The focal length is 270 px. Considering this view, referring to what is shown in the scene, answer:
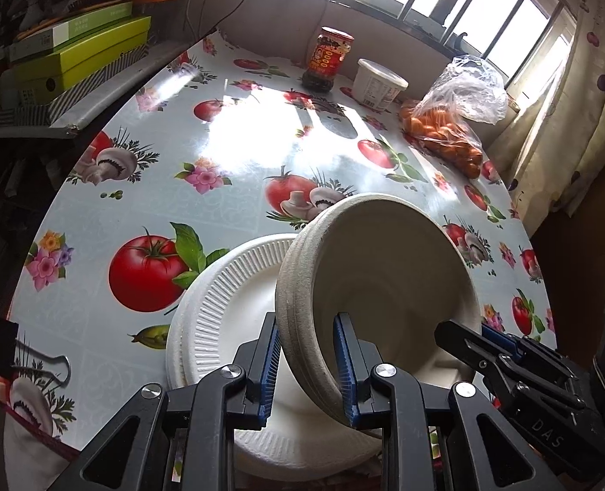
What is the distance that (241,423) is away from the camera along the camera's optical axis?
0.07 meters

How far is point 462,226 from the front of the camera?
0.36 m

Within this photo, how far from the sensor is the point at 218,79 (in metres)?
0.39

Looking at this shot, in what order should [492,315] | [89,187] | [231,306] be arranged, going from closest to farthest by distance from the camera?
[231,306], [89,187], [492,315]

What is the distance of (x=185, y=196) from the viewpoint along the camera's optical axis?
232 millimetres

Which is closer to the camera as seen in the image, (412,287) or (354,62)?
(412,287)

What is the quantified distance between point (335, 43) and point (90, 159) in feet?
1.43

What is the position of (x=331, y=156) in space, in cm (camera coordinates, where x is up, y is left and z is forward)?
(12.0, -3.8, 34.0)

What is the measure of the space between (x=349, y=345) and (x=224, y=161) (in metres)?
0.24

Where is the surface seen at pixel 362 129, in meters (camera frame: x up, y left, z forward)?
(0.202, -0.104, 0.423)

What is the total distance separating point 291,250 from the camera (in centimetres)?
11.6

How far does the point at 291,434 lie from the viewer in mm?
130

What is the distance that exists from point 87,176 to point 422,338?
335 mm

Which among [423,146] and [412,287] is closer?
[412,287]

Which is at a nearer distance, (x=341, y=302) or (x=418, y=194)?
(x=341, y=302)

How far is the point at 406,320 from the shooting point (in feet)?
0.55

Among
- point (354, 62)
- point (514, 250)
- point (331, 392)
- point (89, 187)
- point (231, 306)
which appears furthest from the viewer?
point (354, 62)

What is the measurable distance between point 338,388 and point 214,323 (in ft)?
0.31

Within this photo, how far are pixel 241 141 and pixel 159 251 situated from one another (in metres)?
0.18

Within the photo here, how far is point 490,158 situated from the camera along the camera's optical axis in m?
0.71

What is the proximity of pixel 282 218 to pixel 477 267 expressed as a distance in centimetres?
28.3

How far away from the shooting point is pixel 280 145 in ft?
1.05

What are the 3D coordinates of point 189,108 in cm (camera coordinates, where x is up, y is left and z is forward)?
(19.4, 15.9, 31.3)
